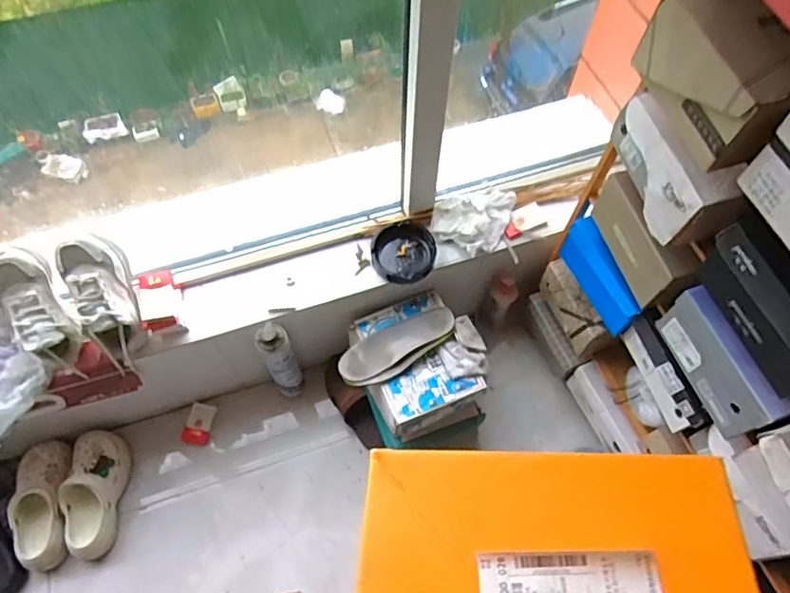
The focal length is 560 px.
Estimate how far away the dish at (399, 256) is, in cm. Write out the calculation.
Edges: (370, 252), (437, 252)
Actual size ≈ 14.6 cm
Apparent size = 437 - 370 = 67 px
Distance = focal length · actual size / apparent size = 560 · 14.6 / 67 = 122.0 cm
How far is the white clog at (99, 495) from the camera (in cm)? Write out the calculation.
Edges: (106, 430), (77, 558)
Actual size ≈ 29.2 cm
Apparent size = √((106 - 77)² + (558 - 430)²) = 131 px
Distance = focal length · actual size / apparent size = 560 · 29.2 / 131 = 124.8 cm
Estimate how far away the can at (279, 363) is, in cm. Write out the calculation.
Edges: (263, 324), (298, 393)
Actual size ≈ 17.6 cm
Apparent size = √((298 - 263)² + (393 - 324)²) = 77 px
Distance = focal length · actual size / apparent size = 560 · 17.6 / 77 = 128.0 cm
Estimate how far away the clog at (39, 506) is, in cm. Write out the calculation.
Edges: (43, 442), (37, 572)
Actual size ≈ 28.6 cm
Apparent size = √((43 - 37)² + (572 - 442)²) = 130 px
Distance = focal length · actual size / apparent size = 560 · 28.6 / 130 = 123.2 cm
